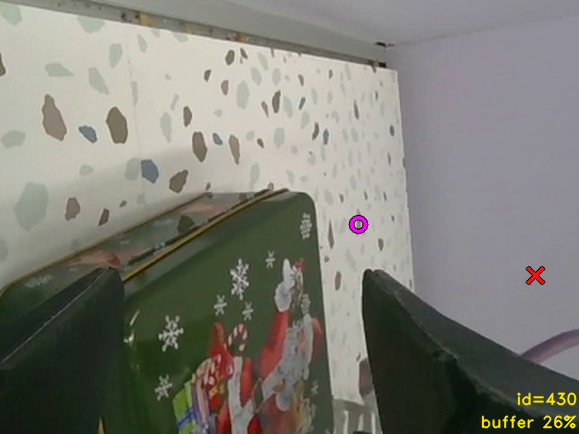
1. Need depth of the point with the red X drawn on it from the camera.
Roughly 0.737 m.
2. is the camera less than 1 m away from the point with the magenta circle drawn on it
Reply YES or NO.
YES.
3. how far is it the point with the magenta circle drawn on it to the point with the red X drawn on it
Roughly 0.289 m.
